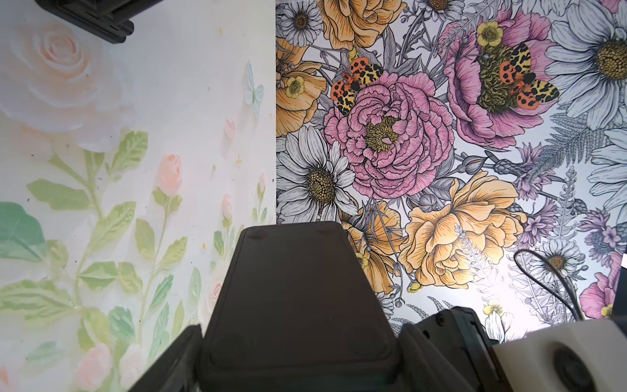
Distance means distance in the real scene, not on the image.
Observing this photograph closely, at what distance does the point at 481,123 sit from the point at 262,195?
2.019ft

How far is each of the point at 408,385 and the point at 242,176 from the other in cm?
49.0

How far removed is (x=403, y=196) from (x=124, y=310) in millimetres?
716

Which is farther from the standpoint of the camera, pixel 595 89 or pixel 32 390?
pixel 595 89

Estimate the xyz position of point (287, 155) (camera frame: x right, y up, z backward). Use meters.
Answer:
(-0.083, 0.119, -0.830)

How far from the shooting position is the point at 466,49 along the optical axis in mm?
711

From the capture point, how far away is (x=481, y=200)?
30.33 inches

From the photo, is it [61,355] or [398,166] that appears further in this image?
[398,166]

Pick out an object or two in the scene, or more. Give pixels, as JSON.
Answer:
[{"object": "phone stand", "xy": [296, 309]}]

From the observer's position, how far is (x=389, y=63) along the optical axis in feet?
2.444

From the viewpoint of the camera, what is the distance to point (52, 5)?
0.179 metres

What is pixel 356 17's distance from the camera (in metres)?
0.736

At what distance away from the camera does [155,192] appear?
0.981ft

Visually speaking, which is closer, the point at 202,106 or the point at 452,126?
the point at 202,106

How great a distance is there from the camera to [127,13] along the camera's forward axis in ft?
0.677

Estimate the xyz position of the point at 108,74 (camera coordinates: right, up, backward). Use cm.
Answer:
(-18.8, 10.4, -23.3)

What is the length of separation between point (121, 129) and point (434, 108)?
73.8cm

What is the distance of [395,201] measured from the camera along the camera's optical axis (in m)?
0.810
